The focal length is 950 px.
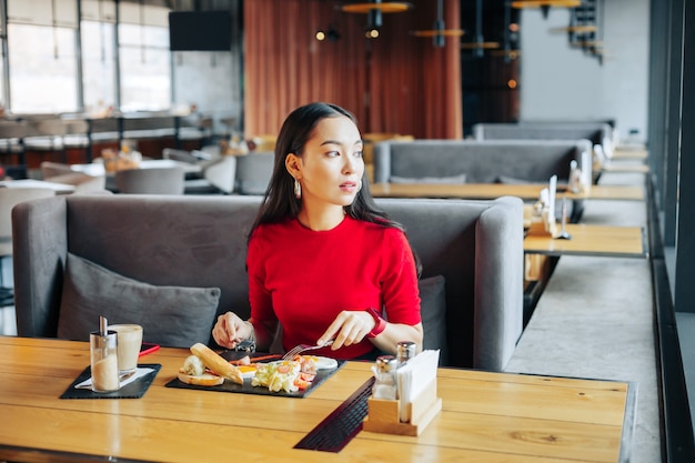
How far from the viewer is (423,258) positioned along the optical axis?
10.6ft

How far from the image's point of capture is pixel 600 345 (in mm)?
3594

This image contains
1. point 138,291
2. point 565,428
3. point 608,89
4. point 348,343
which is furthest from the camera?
point 608,89

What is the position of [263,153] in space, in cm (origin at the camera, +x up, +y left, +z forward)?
(75, 81, 915)

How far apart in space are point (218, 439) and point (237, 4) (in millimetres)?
13021

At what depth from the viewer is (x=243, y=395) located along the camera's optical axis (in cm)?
189

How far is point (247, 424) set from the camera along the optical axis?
1.72 metres

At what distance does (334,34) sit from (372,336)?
11444mm

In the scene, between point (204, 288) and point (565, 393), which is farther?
point (204, 288)

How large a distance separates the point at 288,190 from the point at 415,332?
0.50 metres

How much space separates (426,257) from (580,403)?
1.44 metres

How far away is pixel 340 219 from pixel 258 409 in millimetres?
774

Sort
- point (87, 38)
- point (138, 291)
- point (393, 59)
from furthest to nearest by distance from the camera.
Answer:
point (393, 59), point (87, 38), point (138, 291)

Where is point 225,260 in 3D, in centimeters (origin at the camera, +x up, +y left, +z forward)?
(-10, 44, 341)

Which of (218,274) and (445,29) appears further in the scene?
(445,29)

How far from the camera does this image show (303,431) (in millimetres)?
1685

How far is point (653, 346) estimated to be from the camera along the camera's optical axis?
359cm

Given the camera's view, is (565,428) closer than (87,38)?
Yes

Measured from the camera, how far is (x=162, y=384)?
1.99 meters

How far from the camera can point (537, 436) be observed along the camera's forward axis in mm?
1639

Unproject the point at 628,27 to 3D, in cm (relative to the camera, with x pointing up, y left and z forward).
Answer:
(402, -553, 1872)

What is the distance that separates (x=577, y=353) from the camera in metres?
3.49

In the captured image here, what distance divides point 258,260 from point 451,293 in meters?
0.90
